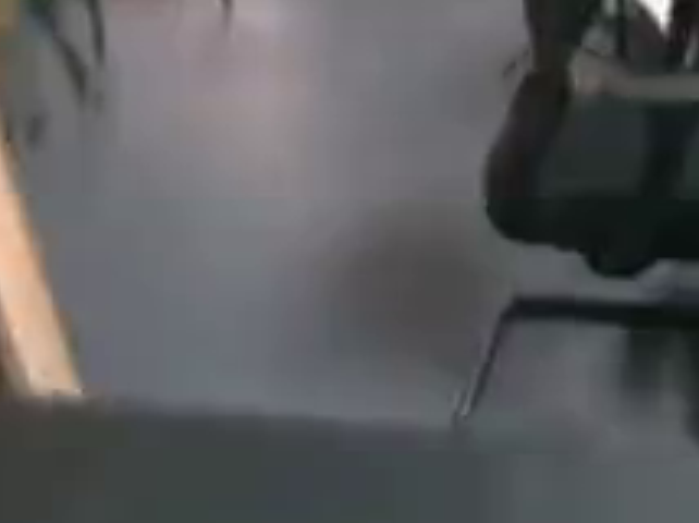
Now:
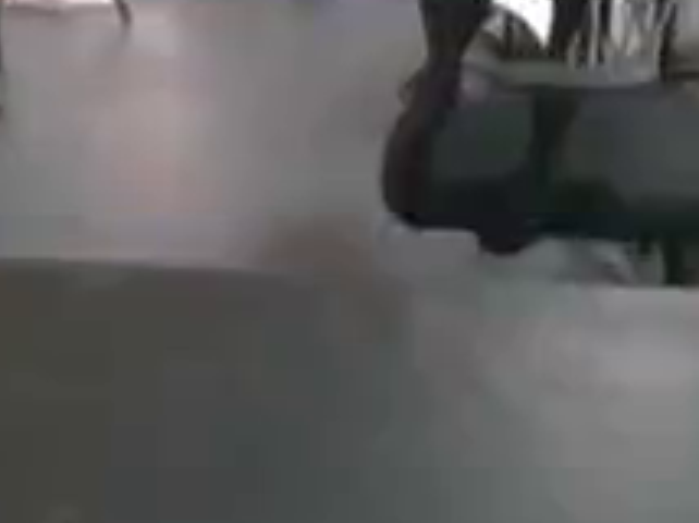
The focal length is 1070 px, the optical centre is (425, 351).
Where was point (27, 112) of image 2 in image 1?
[126, 100]
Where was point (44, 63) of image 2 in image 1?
[144, 49]
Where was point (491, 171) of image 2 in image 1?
[605, 183]
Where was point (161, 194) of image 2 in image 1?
[261, 188]
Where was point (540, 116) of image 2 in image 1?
[657, 134]
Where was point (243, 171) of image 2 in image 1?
[344, 162]
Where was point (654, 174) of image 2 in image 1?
out of view
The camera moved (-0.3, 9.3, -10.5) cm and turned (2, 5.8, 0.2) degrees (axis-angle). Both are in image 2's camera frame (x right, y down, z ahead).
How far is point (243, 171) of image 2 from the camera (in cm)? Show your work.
Same point in image 1: (344, 162)
Lens distortion: small
Corrected for the turn = (344, 162) rotated by (-2, -5.8, -0.2) degrees = (234, 199)
Disparity in y = 199 − 171 = 28 px
Pixels from centre = 199 − 351 = -152 px
Depth = (focal length × move down − pixels from centre × move ahead) ÷ disparity = (1070 × 9.3 − (-152) × (-10.5)) ÷ 28 = (9951 − 1596) ÷ 28 = 8355 ÷ 28 = 298.4 cm
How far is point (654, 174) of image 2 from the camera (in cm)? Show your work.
Same point in image 1: out of view, so can't triangulate
Depth by eye ≈ 158.1 cm
